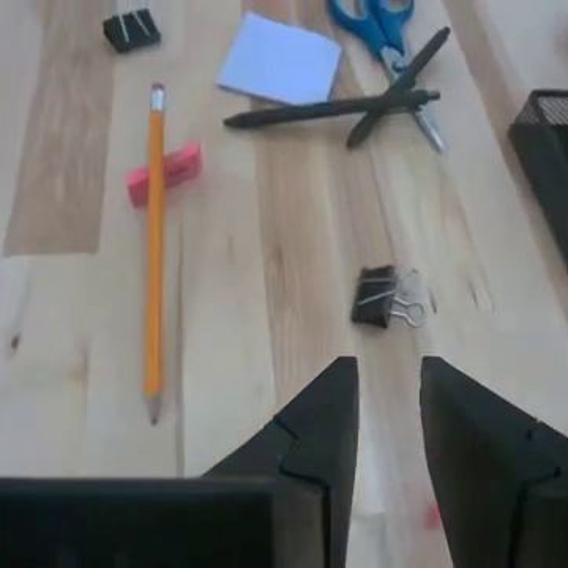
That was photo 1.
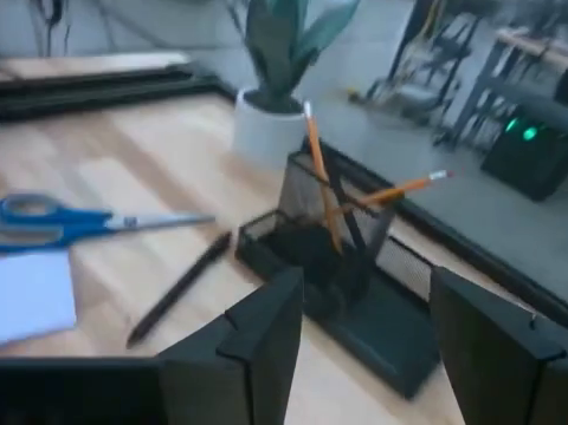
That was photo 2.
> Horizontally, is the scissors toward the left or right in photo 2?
left
